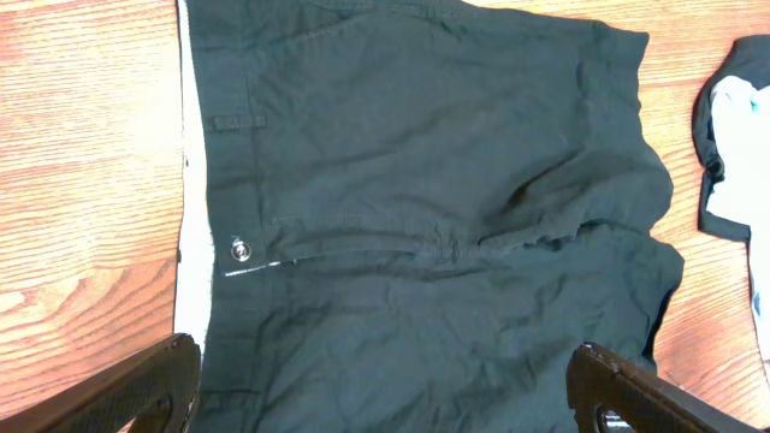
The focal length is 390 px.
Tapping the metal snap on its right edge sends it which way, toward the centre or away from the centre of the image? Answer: away from the centre
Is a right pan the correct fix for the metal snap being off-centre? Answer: no
